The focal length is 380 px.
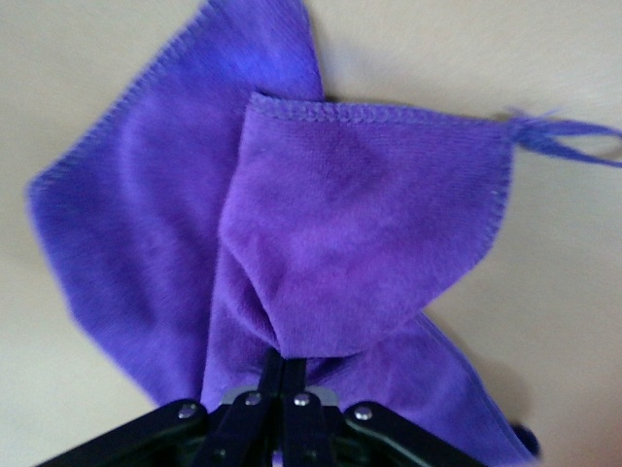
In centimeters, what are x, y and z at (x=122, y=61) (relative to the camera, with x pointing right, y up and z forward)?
(-6.7, 6.1, 13.1)

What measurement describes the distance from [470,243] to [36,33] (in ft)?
0.557

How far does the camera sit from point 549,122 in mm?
124

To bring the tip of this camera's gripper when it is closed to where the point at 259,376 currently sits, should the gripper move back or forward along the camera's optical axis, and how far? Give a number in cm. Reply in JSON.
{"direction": "back", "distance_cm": 2.0}

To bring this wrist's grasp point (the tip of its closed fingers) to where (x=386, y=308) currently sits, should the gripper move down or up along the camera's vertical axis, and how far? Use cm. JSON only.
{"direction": "up", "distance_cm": 3.2}

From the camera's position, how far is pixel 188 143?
142mm

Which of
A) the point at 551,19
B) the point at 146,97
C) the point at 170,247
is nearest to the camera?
the point at 551,19

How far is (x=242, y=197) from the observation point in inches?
5.57

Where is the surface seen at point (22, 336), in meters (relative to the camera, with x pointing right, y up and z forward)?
(-0.156, -0.054, 0.200)

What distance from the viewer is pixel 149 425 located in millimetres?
103

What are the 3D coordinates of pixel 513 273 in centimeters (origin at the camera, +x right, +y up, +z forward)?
(8.1, -1.6, 15.2)

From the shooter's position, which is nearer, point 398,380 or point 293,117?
point 293,117

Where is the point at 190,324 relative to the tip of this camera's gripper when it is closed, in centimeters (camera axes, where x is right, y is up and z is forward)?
(-4.5, 1.9, 0.6)

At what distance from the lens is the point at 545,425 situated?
0.618ft

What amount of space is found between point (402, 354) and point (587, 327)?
7.9cm

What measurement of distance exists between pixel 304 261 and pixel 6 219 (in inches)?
5.41

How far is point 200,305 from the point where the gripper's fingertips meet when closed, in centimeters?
4.9

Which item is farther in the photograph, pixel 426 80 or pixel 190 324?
pixel 190 324

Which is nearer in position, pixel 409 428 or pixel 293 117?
pixel 409 428

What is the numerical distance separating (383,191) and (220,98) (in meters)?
0.067

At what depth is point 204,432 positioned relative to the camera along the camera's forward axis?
4.21 inches

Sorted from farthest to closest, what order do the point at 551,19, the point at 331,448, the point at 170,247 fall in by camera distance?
the point at 170,247
the point at 551,19
the point at 331,448

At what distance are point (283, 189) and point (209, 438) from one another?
0.082m

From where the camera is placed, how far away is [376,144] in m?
0.131

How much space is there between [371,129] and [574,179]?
0.075 metres

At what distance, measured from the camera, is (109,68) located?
0.434 ft

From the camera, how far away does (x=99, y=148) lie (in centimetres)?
14.5
